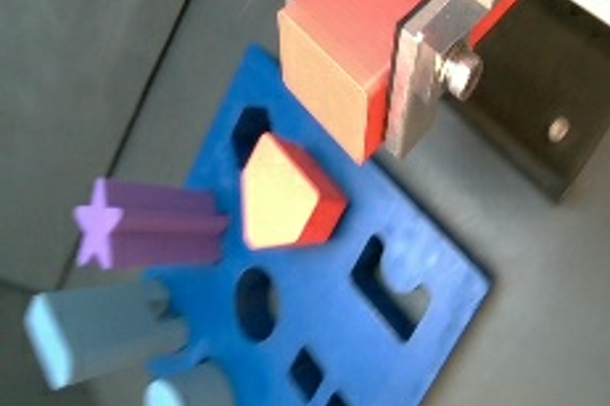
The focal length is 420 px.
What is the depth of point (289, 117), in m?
0.319
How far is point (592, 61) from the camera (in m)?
0.269
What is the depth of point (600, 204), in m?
0.266
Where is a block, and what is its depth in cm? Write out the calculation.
Position in the image: (286, 199)
Endpoints: (244, 189), (339, 189)
Size in pixels = 339 - 244 = 95 px
True size ≈ 6.2 cm
Distance from the camera = focal length * true size / size in pixels = 420 * 6.2 / 95 = 27.4 cm
